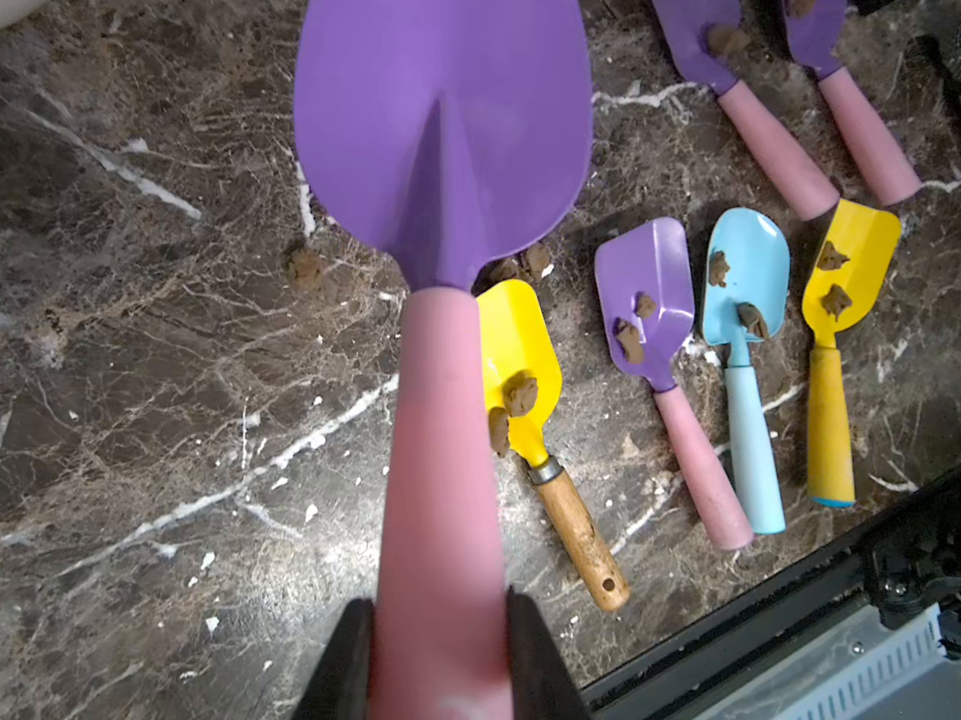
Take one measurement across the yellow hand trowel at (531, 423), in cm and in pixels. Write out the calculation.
Actual span ≈ 16.6 cm
Edges: (490, 289), (579, 574)
Apparent span = √((579 - 490)² + (574 - 289)²) = 299 px
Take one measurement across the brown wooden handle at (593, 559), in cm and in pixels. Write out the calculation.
Actual span ≈ 7.8 cm
Edges: (550, 480), (619, 607)
Apparent span = √((619 - 550)² + (607 - 480)²) = 145 px
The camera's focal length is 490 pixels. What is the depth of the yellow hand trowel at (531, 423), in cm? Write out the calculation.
Distance = focal length × actual span / apparent span = 490 × 16.6 / 299 = 27.2 cm
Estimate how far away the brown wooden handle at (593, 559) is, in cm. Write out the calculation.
Distance = focal length × actual span / apparent span = 490 × 7.8 / 145 = 26.4 cm
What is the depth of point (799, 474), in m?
0.367
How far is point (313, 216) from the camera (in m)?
0.267
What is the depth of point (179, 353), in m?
0.248
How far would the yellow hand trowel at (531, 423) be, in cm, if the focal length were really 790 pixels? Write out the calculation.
Distance = focal length × actual span / apparent span = 790 × 16.6 / 299 = 43.9 cm
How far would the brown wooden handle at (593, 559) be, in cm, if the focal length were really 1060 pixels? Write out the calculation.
Distance = focal length × actual span / apparent span = 1060 × 7.8 / 145 = 57.0 cm
